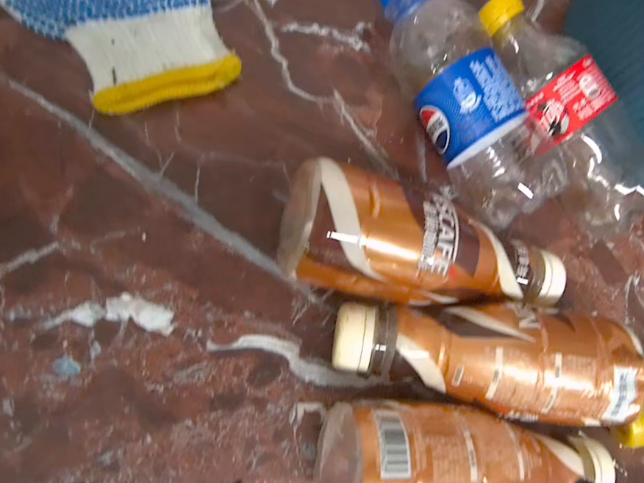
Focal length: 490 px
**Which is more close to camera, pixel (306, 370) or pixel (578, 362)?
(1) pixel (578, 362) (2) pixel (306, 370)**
1

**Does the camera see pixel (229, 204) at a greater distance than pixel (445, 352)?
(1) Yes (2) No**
1

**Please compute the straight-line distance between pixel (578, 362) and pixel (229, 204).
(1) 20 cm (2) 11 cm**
1

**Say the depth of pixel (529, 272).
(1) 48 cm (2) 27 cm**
2

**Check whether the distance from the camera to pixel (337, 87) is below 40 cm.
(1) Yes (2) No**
1

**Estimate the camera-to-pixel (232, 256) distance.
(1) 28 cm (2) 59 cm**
1

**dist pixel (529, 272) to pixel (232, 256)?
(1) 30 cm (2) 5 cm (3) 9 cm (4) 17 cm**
4

